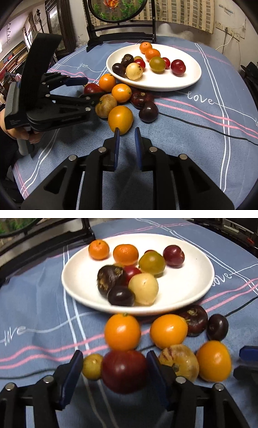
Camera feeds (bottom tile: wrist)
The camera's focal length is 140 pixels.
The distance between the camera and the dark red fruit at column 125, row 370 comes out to 10.3 cm.
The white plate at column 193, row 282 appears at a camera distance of 19.4 cm.
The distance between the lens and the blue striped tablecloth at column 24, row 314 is 19.1 cm.
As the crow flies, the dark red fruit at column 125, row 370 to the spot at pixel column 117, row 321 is 4.8 cm.
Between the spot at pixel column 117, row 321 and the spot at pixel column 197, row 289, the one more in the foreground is the spot at pixel column 117, row 321.
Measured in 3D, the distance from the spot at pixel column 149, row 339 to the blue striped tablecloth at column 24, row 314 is 21.0 cm.
